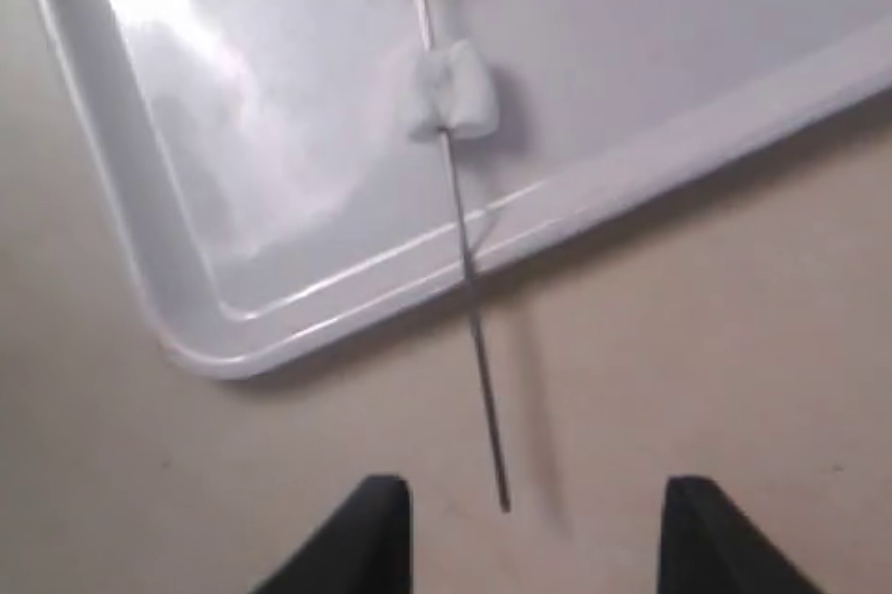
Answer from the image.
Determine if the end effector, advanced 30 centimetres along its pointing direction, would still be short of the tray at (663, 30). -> no
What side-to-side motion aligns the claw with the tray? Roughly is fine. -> 4 centimetres right
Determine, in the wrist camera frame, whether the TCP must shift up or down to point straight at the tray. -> up
